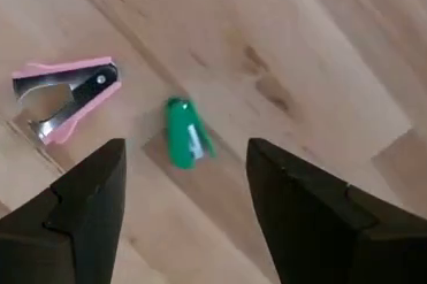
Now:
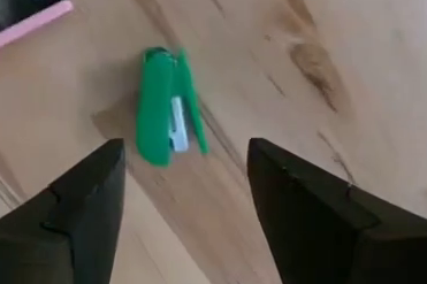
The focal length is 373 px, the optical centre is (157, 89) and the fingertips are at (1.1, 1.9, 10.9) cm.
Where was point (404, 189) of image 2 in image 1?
[356, 160]
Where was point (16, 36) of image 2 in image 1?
[94, 106]
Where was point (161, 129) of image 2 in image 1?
[184, 146]
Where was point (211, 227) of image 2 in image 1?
[228, 205]
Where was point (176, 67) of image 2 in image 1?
[187, 106]
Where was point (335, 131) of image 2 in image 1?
[297, 130]
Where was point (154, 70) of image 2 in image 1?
[174, 111]
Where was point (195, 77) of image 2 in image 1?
[200, 111]
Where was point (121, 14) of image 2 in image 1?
[149, 82]
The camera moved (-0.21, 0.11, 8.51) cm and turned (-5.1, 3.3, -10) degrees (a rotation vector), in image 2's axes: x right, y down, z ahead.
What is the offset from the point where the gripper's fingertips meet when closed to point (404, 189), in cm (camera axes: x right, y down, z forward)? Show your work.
Match in image 1: (356, 160)
Lens distortion: small
Without the rotation = (356, 160) rotated by (5.1, -3.3, 10) degrees = (315, 155)
Shift in x = 315 - 404 = -89 px
Pixels from centre = 315 - 157 = 158 px
Depth = (focal length * move right - pixels from centre * move ahead) / shift = (373 * (-0.21) - 158 * 8.51) / (-89) = (-78.33 - 1344.58) / (-89) = -1422.91 / (-89) = 16.0 cm
Right of the camera = (x - centre x) * depth / focal length = (404 - 157) * 16.0 / 373 = 10.6 cm
Down from the camera = (y - centre y) * depth / focal length = (189 - 89) * 16.0 / 373 = 4.3 cm
From the fingertips = (right, down, depth) - fingertips = (10.6, 4.3, 16.0) - (1.1, 1.9, 10.9) = (9.5, 2.4, 5.1) cm
Would the fingertips close on that exact spot? no
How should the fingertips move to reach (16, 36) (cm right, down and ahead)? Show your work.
Match in image 1: (94, 106)
Lens distortion: small
Without the rotation = (94, 106) rotated by (5.1, -3.3, 10) degrees = (73, 60)
Shift in x = 73 - 16 = 57 px
Pixels from centre = 73 - 157 = -84 px
Depth = (focal length * move right - pixels from centre * move ahead) / shift = (373 * (-0.21) - (-84) * 8.51) / 57 = (-78.33 - (-714.84)) / 57 = 636.51 / 57 = 11.2 cm
Right of the camera = (x - centre x) * depth / focal length = (16 - 157) * 11.2 / 373 = -4.2 cm
Down from the camera = (y - centre y) * depth / focal length = (36 - 89) * 11.2 / 373 = -1.6 cm
From the fingertips = (right, down, depth) - fingertips = (-4.2, -1.6, 11.2) - (1.1, 1.9, 10.9) = (-5.3, -3.5, 0.3) cm
Would the fingertips close on that exact spot? no
